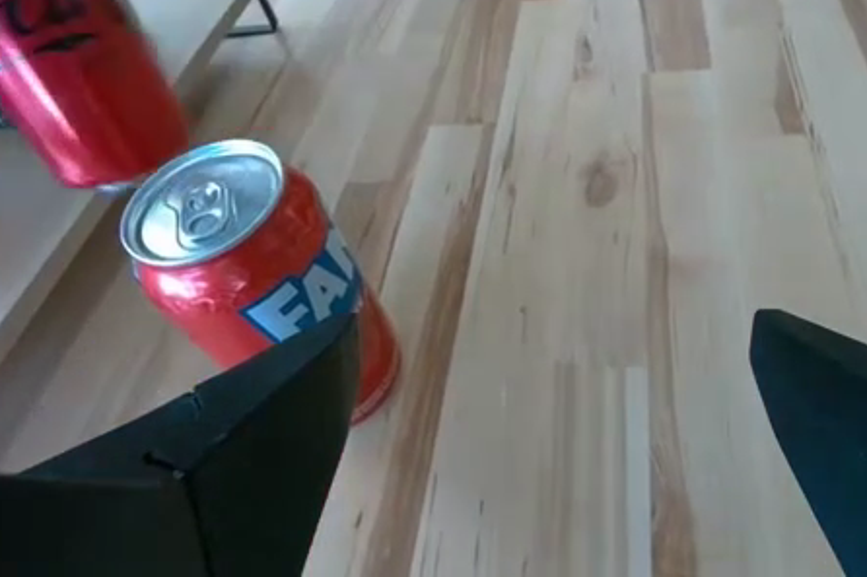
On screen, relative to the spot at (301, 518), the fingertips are higher.
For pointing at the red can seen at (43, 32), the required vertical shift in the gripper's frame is up.
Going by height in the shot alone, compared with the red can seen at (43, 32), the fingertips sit lower.
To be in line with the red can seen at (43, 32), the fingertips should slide 19 centimeters to the left.
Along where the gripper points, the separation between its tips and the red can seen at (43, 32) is 16 centimeters.
